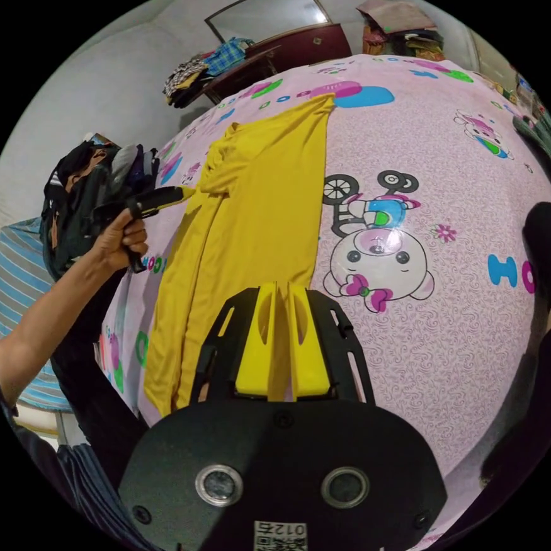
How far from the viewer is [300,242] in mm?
180

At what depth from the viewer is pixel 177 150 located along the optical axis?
22.90 inches

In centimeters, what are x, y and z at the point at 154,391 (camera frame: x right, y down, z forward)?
(-22.5, 21.0, 23.6)

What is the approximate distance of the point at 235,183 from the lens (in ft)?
0.817

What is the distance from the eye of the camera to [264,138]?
25.0cm

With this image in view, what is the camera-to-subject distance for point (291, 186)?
204 mm

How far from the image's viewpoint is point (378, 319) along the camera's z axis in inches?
5.15

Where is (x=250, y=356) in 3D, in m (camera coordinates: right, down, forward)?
(-0.011, 0.033, 0.068)

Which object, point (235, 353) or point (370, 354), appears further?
point (370, 354)

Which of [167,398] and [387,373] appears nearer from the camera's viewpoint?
[387,373]

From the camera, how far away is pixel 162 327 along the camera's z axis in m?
0.259

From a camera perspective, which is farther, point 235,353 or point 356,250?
point 356,250

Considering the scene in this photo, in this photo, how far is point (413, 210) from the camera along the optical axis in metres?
0.134

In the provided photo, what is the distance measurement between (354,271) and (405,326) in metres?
0.066

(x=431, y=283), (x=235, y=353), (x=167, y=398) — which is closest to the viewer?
(x=235, y=353)

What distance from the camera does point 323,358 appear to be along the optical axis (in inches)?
2.65

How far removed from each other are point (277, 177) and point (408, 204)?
6.48 inches

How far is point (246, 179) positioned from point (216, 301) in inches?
7.00

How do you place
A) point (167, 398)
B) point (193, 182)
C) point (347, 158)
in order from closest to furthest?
1. point (347, 158)
2. point (167, 398)
3. point (193, 182)

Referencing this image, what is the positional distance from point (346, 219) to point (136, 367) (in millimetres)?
502

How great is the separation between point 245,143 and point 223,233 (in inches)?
6.80

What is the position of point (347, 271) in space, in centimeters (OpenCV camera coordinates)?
(6.6, -0.4, 15.3)

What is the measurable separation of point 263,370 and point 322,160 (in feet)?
0.786
